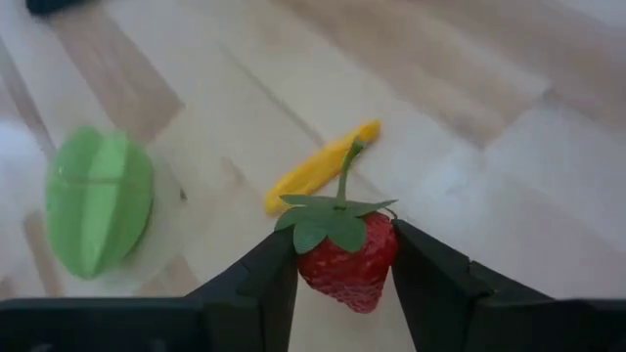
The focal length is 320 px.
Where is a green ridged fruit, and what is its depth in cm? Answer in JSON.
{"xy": [99, 182], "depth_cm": 15.7}
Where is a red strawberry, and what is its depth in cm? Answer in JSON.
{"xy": [344, 236], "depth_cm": 9.2}
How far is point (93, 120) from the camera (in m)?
0.223
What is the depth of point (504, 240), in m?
0.127
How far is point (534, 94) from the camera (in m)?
0.141
